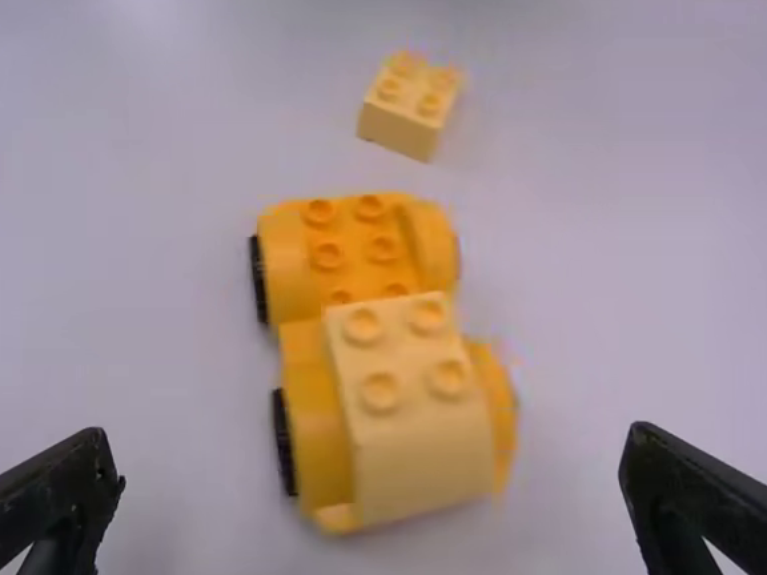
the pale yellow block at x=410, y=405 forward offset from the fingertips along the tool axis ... 0.8 in
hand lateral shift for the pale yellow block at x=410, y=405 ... 0.4 in right
